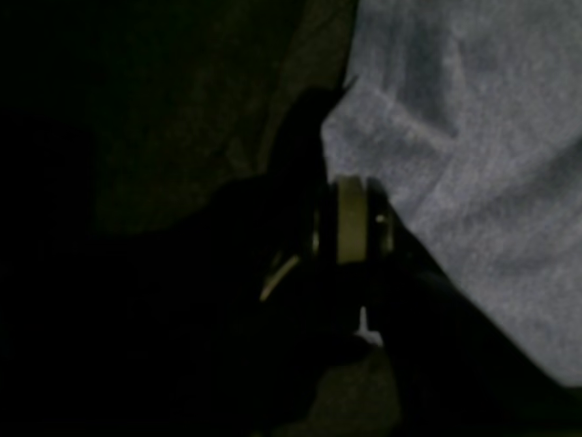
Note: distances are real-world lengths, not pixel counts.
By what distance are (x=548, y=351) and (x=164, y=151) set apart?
0.180 m

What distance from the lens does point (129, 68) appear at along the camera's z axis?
0.118 m

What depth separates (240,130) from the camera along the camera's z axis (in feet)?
0.410

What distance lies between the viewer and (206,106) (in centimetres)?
12.3

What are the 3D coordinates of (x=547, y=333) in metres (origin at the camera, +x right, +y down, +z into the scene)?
(0.120, 0.054, 0.148)

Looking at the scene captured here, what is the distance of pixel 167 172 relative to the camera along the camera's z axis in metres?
0.115

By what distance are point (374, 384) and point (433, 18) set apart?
0.156 m

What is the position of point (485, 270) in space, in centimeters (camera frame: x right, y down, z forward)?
(8.4, 2.2, 14.3)

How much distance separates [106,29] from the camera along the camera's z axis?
0.118 m

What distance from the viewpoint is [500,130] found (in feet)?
0.511

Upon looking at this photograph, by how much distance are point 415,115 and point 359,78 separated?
0.027 m

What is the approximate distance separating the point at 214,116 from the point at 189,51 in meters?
0.023

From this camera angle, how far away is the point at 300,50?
13.7 centimetres

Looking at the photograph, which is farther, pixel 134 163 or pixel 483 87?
pixel 483 87

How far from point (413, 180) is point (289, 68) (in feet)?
0.210

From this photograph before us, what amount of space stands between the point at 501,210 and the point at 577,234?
56 mm

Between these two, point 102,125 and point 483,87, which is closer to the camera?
point 102,125

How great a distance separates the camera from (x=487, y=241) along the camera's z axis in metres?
0.146

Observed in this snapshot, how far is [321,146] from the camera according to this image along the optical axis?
132 mm

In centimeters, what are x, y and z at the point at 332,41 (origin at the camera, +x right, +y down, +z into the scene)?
(1.7, -7.0, 14.1)
